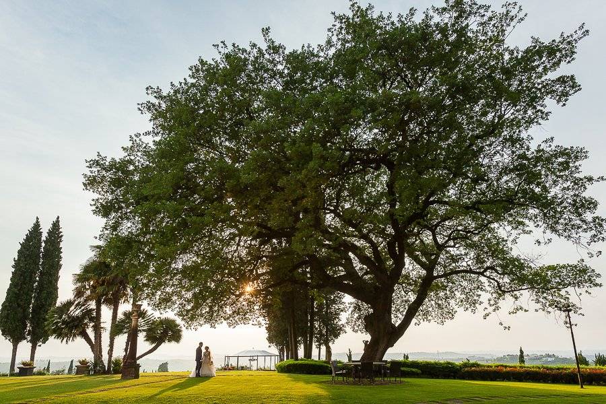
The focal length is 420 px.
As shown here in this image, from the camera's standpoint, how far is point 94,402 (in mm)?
12328

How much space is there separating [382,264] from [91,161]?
1516 centimetres

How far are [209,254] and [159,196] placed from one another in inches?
147

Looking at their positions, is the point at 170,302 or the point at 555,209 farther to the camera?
the point at 170,302

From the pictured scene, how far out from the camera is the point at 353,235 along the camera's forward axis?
19.8m

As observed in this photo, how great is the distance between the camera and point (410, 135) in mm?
16938

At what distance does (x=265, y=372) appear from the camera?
101 feet

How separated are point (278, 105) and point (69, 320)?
99.5 feet

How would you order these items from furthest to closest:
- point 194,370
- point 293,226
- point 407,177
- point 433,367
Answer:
point 433,367 > point 194,370 > point 293,226 > point 407,177

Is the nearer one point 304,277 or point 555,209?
point 555,209

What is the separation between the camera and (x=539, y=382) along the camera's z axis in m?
27.8

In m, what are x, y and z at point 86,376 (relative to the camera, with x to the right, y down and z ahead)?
(-15.37, 12.41, 29.67)

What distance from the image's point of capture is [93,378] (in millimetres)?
27297

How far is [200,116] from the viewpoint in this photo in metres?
17.9

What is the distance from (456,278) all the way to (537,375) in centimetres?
1142

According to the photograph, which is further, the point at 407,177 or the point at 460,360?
the point at 460,360

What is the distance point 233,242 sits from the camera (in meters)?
20.6

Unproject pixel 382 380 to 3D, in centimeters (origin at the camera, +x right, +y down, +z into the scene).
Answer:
(371, 829, 1944)

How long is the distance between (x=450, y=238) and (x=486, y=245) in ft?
5.55

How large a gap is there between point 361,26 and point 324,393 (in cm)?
1410

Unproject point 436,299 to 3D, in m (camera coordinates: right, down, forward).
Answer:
(8.20, 6.01, 25.64)

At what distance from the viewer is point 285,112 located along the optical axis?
16.4 m

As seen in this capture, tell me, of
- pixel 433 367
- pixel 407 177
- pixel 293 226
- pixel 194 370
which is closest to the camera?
pixel 407 177
